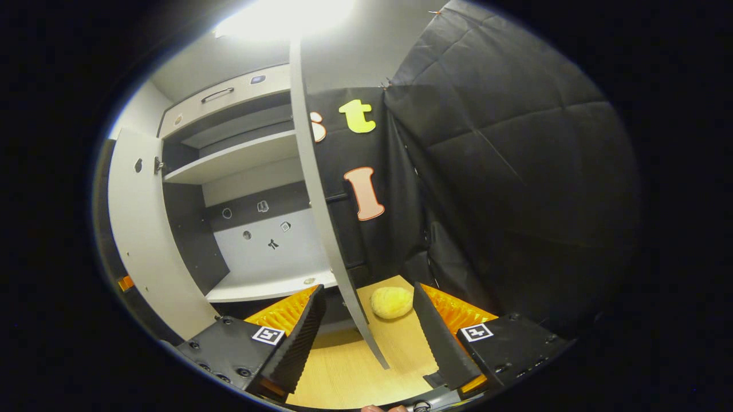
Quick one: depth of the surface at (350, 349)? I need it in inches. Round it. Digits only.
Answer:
20
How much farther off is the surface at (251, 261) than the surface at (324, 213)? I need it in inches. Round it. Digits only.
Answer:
16
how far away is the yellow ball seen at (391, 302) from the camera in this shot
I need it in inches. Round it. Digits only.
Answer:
24
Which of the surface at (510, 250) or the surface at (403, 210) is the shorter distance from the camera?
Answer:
surface at (510, 250)
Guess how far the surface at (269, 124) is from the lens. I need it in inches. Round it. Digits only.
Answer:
21
